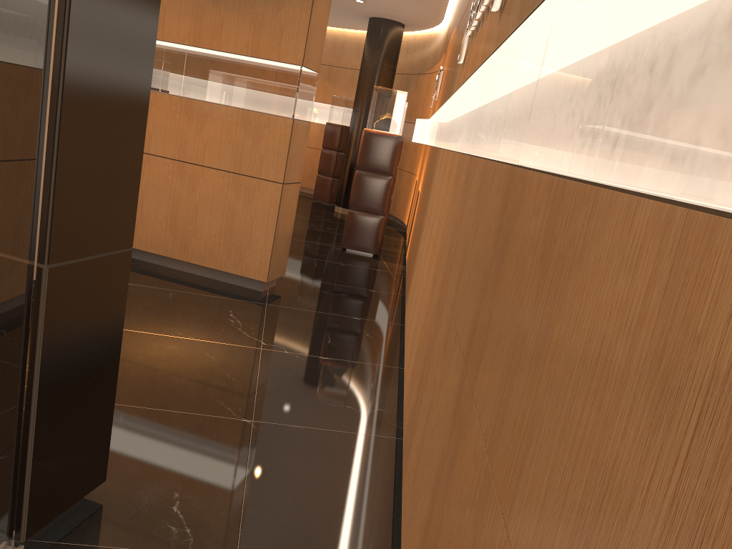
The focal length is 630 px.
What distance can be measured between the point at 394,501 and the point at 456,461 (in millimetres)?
1299

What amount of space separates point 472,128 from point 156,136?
3401mm

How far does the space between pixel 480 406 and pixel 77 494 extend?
5.13ft

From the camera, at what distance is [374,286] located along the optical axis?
632cm

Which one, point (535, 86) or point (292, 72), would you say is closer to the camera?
point (535, 86)

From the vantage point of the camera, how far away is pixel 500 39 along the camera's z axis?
7.56ft

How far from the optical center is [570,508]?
70cm

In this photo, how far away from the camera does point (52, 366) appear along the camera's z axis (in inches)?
73.8

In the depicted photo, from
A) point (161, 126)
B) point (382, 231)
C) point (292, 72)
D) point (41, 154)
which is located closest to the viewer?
point (41, 154)

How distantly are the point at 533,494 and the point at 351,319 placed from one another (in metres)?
4.25

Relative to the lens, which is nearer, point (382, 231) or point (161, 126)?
point (161, 126)

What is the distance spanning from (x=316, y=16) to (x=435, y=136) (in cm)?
190

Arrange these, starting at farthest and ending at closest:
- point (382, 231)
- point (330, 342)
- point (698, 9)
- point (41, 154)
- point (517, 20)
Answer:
point (382, 231)
point (330, 342)
point (517, 20)
point (41, 154)
point (698, 9)

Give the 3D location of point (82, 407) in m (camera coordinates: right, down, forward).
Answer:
(-0.92, 0.43, 2.07)

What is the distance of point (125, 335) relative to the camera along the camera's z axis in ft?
12.6

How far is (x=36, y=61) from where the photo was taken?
1561 millimetres

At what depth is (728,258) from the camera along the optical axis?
18.9 inches

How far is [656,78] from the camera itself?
716mm

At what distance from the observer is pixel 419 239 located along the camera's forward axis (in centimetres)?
520

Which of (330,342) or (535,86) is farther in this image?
(330,342)

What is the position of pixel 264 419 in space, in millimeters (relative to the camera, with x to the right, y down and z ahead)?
(-501, 717, 3138)

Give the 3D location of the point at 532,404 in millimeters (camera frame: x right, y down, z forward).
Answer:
(245, 191, 933)

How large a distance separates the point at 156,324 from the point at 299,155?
6.31 ft
